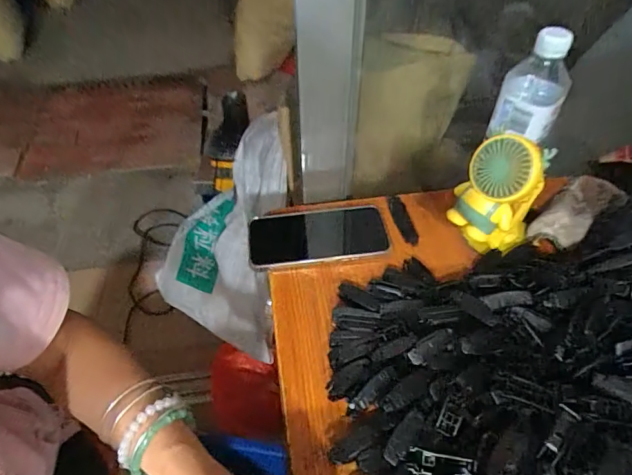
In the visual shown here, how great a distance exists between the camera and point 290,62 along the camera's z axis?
173.6cm

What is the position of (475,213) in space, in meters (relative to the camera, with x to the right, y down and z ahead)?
(0.163, -0.024, 0.432)

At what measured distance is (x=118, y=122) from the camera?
1.722 meters

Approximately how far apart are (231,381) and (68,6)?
230.5 cm

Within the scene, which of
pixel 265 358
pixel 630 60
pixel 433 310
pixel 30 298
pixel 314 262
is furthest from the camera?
pixel 630 60

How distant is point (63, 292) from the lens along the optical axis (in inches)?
13.37

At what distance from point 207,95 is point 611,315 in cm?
173.5

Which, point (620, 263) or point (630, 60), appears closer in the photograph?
point (620, 263)

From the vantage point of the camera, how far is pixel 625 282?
0.378 meters

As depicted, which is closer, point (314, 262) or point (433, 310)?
point (433, 310)

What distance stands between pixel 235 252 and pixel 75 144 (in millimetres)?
1268

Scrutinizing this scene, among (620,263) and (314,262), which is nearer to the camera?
(620,263)

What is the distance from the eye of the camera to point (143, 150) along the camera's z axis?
160.4 cm

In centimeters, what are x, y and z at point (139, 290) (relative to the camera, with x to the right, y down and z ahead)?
(-49.2, 14.7, 117.8)

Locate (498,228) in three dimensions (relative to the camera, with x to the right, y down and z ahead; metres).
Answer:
(0.193, -0.010, 0.444)

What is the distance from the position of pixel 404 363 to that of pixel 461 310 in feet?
0.262

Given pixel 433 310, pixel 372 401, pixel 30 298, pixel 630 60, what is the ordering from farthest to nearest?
pixel 630 60
pixel 433 310
pixel 372 401
pixel 30 298

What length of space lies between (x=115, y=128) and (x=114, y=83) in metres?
0.312

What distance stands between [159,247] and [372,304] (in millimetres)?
974

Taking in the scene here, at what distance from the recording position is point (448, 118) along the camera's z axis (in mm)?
874

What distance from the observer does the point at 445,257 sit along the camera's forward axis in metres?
0.494

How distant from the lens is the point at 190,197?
4.475ft

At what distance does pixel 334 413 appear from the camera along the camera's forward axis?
377 millimetres
